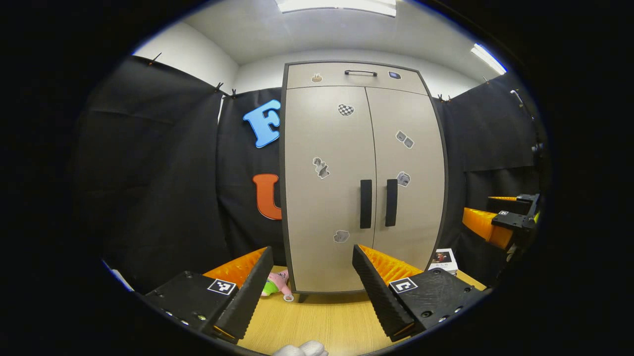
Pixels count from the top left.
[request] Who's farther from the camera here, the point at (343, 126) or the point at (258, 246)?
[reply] The point at (258, 246)
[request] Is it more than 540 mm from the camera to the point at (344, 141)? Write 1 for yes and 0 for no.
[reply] 0
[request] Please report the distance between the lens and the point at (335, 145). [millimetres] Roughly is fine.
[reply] Around 411 mm
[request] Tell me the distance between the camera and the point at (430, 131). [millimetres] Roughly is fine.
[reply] Around 363 mm
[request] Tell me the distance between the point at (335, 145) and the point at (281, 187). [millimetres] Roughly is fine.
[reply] Around 195 mm
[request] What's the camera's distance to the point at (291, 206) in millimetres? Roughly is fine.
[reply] Around 429 mm
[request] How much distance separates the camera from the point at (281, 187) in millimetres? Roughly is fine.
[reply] Around 429 mm
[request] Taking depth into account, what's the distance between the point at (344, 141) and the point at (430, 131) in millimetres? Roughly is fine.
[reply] Around 275 mm
